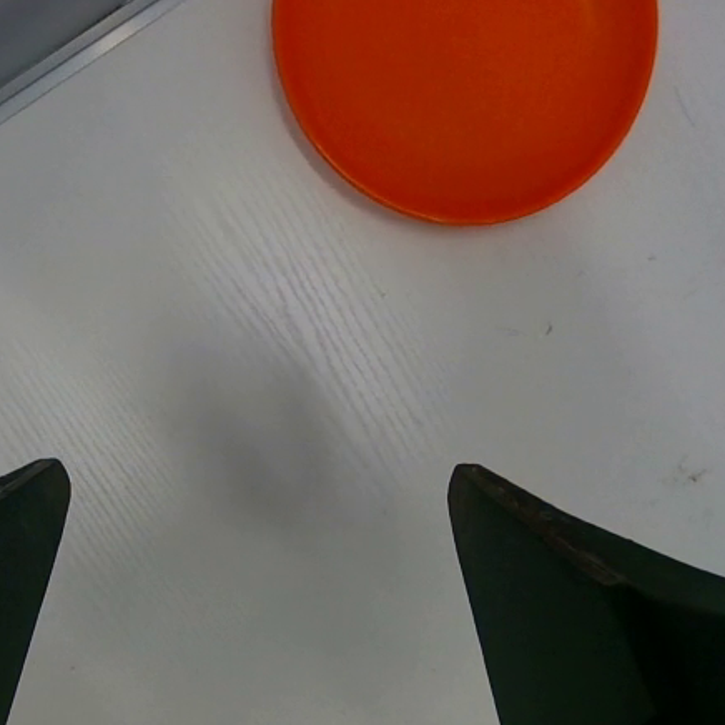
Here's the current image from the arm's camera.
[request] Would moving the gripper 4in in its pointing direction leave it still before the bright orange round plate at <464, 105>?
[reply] Yes.
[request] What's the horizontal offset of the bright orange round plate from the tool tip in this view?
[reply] Right: 3.1in.
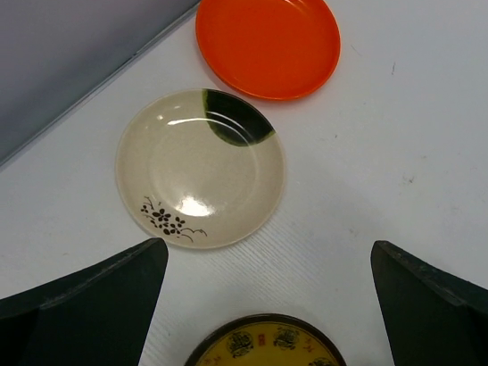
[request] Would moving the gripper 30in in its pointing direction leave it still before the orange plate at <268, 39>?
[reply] No.
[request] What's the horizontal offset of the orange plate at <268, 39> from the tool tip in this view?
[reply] Left: 0.4in.
